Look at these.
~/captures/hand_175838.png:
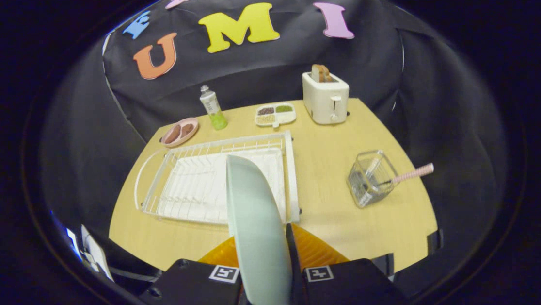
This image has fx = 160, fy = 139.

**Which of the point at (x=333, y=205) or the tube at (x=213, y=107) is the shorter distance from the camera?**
the point at (x=333, y=205)

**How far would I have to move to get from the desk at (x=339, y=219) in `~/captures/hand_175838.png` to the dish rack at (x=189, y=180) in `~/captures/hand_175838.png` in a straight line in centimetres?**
43.4 cm

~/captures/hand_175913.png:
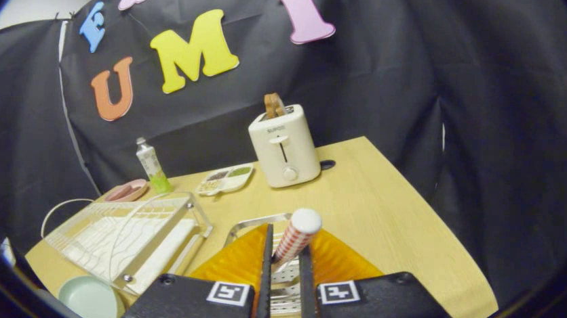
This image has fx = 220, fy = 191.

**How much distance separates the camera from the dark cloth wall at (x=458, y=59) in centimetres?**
38.0 cm

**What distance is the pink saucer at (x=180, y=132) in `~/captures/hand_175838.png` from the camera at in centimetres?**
65.9 cm

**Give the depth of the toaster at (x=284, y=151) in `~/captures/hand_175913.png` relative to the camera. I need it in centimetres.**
43.5 cm

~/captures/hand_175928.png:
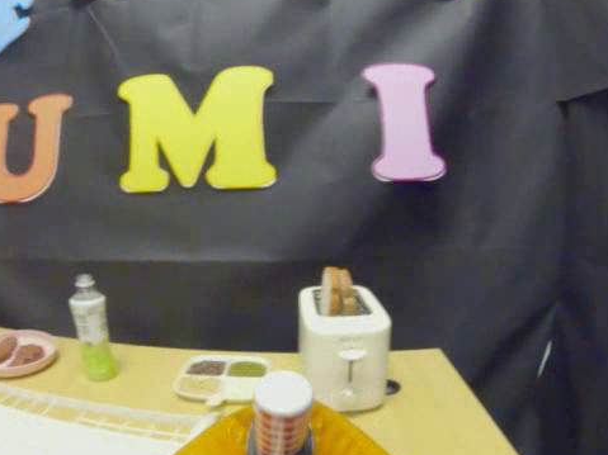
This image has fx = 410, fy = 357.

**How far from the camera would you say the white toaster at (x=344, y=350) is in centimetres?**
54.1 cm

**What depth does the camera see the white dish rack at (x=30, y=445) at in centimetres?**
37.6 cm

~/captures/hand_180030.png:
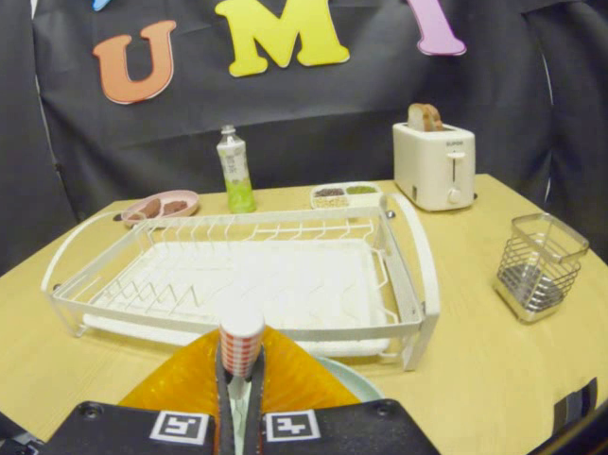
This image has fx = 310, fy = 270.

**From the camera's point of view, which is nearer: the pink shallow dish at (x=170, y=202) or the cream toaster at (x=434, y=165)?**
the cream toaster

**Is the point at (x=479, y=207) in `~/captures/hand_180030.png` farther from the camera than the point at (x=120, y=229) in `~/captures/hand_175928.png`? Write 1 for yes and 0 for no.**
0

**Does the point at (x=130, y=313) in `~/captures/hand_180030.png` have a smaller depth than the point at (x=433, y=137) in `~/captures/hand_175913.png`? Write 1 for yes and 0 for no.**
1

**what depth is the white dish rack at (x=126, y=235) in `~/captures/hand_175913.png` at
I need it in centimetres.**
38.4 cm

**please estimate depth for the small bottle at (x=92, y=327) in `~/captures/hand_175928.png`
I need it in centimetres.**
60.0 cm

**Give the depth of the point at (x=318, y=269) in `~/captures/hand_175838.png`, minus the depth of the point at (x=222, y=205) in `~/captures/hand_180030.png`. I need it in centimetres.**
-67.1 cm

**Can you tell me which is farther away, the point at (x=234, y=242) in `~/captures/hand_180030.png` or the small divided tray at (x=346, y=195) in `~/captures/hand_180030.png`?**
the small divided tray at (x=346, y=195) in `~/captures/hand_180030.png`

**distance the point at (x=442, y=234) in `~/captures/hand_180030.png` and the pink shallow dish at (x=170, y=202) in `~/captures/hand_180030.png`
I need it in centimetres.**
65.5 cm

